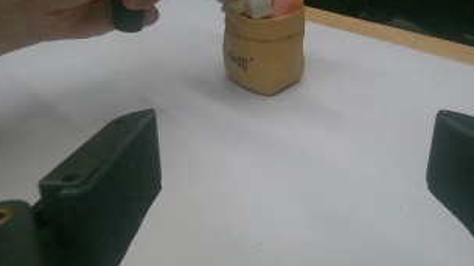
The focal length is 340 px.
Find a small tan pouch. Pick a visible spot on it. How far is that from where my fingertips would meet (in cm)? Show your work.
Where the fingertips would meet: at (283, 125), depth ≈ 11.2 cm
Small tan pouch: at (261, 47), depth ≈ 30.1 cm
Forward = object depth - fingertip depth = 30.1 - 11.2 = 18.9 cm
Right of the fingertips ≈ -0.4 cm
Down from the fingertips ≈ -5.8 cm
Straight-line distance = √(forward² + right² + down²) = √(18.9² + (-0.4)² + (-5.8)²) = 19.8 cm
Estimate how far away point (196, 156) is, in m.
0.263
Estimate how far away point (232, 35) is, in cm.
31.5
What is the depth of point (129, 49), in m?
0.432
